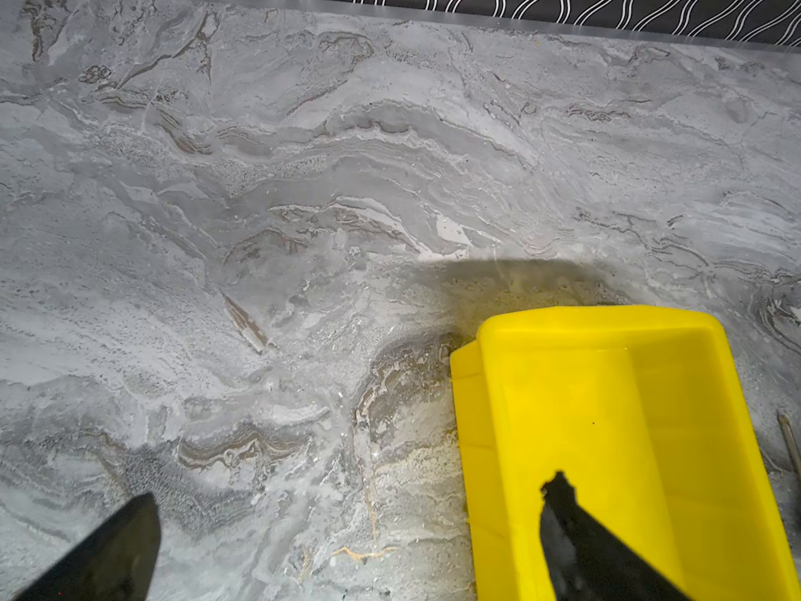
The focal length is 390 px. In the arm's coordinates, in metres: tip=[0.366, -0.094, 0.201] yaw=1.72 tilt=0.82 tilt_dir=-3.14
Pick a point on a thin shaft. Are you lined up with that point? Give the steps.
Thin shaft: at (783, 420)
Going straight down, the gripper lands at: (313, 476)
Error right in the image ≈ 0.391 m
Error up in the image ≈ 0.036 m
Image right, in the arm's axes = (cos(yaw), sin(yaw)) = (cos(1.72), sin(1.72)) = (-0.149, 0.989)
Image up, in the arm's axes = (-sin(yaw), cos(yaw)) = (-0.989, -0.149)
Move = error right × image right + error up × image up = 0.391 × (-0.149, 0.989) + 0.036 × (-0.989, -0.149) = (-0.094, 0.381) m
Target = tip + move = (0.366, -0.094) + (-0.094, 0.381) = (0.272, 0.287) m
Length of the move = √((-0.094)² + 0.381²) = 0.392 m
Lined up (within 0.02 m)? 0.392 ≥ 0.02, so no
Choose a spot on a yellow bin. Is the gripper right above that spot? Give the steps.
Yellow bin: at (603, 393)
Going straight down, the gripper lands at: (313, 476)
Error right in the image ≈ 0.232 m
Error up in the image ≈ 0.056 m
Image right, in the arm's axes = (cos(yaw), sin(yaw)) = (cos(1.72), sin(1.72)) = (-0.149, 0.989)
Image up, in the arm's axes = (-sin(yaw), cos(yaw)) = (-0.989, -0.149)
Move = error right × image right + error up × image up = 0.232 × (-0.149, 0.989) + 0.056 × (-0.989, -0.149) = (-0.090, 0.221) m
Target = tip + move = (0.366, -0.094) + (-0.090, 0.221) = (0.276, 0.127) m
Length of the move = √((-0.090)² + 0.221²) = 0.239 m
Lined up (within 0.02 m)? 0.239 ≥ 0.02, so no
